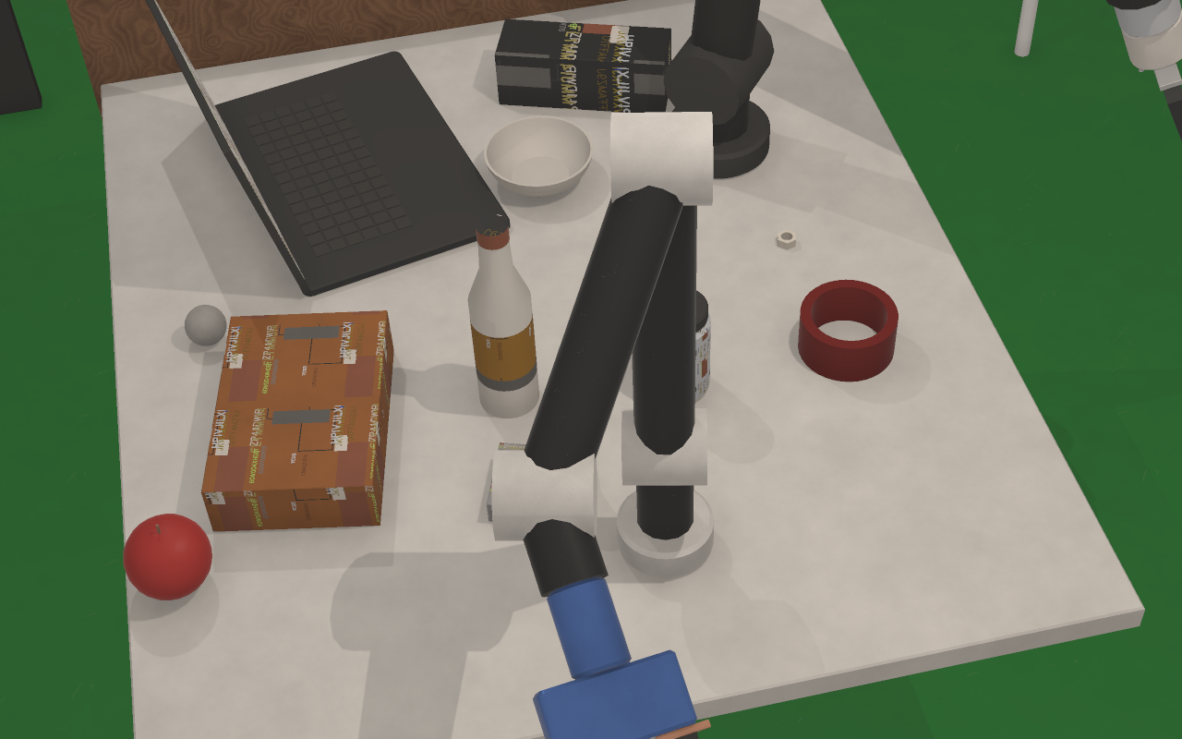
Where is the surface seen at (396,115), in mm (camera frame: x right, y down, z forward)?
(-227, -296, 2086)

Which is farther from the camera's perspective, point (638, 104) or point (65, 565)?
point (65, 565)

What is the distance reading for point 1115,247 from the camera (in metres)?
3.04

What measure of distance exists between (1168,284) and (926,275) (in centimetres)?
124.9

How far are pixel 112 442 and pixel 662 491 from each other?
1498mm

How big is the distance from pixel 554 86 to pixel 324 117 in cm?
27.1

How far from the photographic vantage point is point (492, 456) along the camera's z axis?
173.8 cm

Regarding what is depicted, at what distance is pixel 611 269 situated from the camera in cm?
129.1

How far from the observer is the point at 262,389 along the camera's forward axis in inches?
68.05

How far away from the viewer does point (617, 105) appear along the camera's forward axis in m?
2.09

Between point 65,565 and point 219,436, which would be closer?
point 219,436

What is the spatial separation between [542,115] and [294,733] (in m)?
0.81

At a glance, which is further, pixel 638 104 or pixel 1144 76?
pixel 1144 76

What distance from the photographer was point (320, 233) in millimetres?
1951

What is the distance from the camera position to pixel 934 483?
1.70 m

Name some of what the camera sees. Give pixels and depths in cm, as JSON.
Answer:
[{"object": "nut", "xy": [789, 242], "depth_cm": 191.7}]

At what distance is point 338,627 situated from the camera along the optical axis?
1607 millimetres

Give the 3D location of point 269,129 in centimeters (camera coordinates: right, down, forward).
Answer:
(-37.4, -27.8, 207.5)
